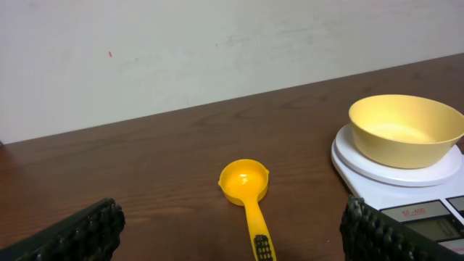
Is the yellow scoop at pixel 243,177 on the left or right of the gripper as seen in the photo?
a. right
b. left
a. right
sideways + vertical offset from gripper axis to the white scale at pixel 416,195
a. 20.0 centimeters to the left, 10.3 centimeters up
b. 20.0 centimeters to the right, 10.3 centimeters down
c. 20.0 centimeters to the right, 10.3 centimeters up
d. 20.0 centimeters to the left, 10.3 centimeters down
b. 20.0 centimeters to the right, 10.3 centimeters down
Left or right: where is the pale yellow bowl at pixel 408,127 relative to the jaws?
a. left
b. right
b. right
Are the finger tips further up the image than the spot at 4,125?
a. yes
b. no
b. no
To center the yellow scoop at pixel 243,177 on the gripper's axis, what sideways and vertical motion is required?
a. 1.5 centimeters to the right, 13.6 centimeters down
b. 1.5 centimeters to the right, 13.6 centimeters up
a. 1.5 centimeters to the right, 13.6 centimeters down
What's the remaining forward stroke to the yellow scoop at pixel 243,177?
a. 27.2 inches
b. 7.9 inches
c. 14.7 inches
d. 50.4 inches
b. 7.9 inches
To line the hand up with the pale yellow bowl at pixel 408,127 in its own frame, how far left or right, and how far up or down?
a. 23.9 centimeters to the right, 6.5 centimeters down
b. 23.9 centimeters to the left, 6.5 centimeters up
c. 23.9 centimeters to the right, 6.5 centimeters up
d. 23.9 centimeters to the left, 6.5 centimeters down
a. 23.9 centimeters to the right, 6.5 centimeters down
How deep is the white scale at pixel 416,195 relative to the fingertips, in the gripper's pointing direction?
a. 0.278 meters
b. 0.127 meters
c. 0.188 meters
b. 0.127 meters
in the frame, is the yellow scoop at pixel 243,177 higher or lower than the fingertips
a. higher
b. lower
a. higher
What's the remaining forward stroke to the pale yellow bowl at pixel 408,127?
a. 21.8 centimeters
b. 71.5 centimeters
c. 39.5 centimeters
a. 21.8 centimeters
